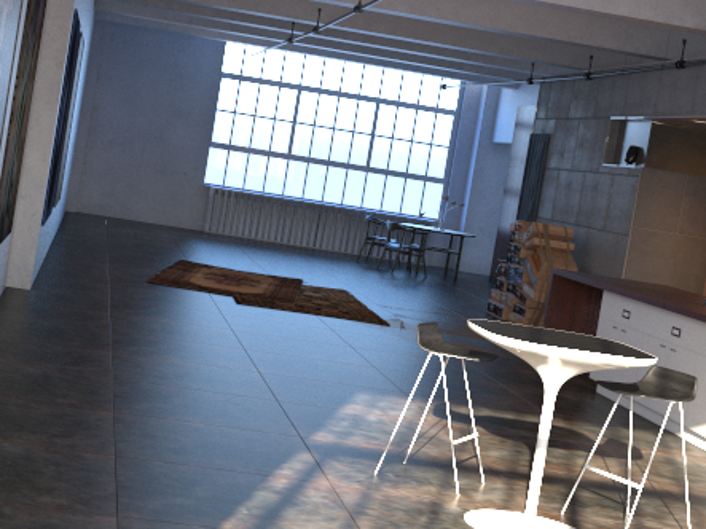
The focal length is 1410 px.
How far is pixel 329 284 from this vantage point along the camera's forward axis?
753 inches

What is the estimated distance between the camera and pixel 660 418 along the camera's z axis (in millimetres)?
11204

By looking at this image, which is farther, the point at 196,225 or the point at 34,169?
the point at 196,225

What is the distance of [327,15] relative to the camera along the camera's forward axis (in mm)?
18966

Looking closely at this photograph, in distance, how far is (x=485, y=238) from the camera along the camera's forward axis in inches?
1058

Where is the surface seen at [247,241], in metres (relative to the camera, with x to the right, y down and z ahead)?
(-1.91, -0.42, 25.43)

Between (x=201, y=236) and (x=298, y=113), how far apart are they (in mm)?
3429

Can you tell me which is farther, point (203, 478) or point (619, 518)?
point (619, 518)

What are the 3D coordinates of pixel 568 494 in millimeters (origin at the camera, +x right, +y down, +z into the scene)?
(1189, 1274, 7984)

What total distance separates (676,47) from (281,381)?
867 cm

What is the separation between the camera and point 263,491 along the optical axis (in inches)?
268

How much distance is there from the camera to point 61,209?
2153 centimetres

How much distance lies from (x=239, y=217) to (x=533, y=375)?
45.4ft

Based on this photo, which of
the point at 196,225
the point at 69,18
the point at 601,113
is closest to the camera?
the point at 69,18

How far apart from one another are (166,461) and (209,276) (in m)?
10.1

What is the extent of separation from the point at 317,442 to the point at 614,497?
170 cm

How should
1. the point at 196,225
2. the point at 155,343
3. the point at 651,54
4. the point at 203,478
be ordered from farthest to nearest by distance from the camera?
the point at 196,225 → the point at 651,54 → the point at 155,343 → the point at 203,478

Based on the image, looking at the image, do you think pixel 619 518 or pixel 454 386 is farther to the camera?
pixel 454 386

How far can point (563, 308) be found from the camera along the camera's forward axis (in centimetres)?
1366

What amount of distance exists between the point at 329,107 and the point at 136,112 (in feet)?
11.9

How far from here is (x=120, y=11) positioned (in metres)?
22.2

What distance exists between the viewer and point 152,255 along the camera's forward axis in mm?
19055

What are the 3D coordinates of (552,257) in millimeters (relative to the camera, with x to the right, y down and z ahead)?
(2414, -94, 17380)
